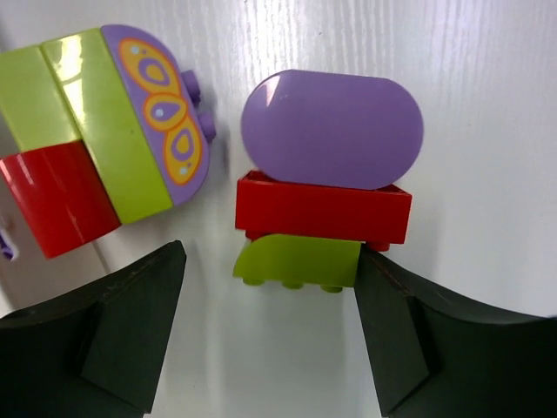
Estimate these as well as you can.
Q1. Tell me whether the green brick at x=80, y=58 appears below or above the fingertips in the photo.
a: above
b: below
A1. a

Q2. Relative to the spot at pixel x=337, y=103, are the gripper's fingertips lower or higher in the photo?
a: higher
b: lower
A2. b

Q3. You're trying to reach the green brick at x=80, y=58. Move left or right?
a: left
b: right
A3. a

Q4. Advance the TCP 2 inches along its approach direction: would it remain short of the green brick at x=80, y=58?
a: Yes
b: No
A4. b

